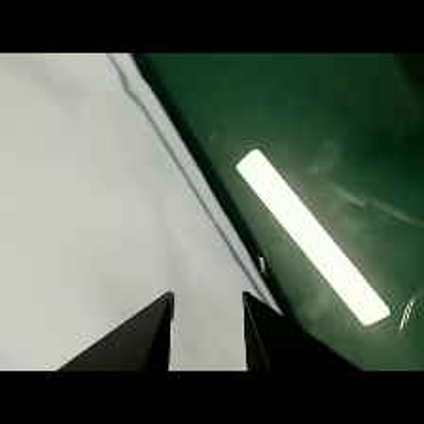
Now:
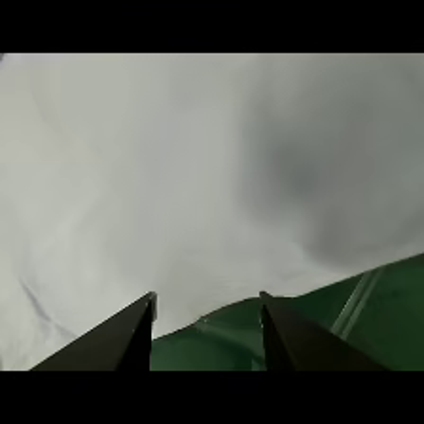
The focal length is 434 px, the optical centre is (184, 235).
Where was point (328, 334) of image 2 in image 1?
on the gripper
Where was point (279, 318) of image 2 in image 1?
on the gripper
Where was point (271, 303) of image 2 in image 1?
on the gripper
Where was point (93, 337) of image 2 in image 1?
on the gripper
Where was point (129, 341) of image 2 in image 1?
on the gripper
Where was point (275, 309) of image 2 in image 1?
on the gripper
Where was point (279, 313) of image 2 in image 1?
on the gripper
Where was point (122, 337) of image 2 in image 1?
on the gripper
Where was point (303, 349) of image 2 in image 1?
on the gripper
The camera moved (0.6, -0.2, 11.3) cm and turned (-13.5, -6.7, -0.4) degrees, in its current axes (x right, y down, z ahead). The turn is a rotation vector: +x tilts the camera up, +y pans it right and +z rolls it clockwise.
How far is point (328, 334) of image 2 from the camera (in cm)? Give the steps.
Match in image 1: it moves with the camera, so can't triangulate
Depth by eye ≈ 14.9 cm
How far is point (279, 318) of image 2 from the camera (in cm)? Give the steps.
Match in image 1: it moves with the camera, so can't triangulate
Depth by eye ≈ 16.3 cm
